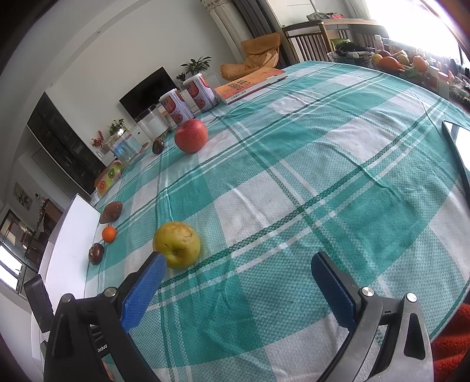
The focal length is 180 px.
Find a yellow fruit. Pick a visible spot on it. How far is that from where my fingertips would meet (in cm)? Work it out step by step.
Where the fingertips would meet: pixel (239, 252), depth: about 12.9 cm
Yellow fruit: pixel (177, 244), depth: about 15.8 cm
Forward = object depth - fingertip depth = 15.8 - 12.9 = 2.9 cm
Right of the fingertips: about -5.7 cm
Down from the fingertips: about 0.3 cm
Distance = sqrt(forward^2 + right^2 + down^2) = sqrt(2.9^2 + (-5.7)^2 + 0.3^2) = 6.4 cm
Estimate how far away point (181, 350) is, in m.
0.12
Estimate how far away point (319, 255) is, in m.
0.10
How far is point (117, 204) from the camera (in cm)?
32.6
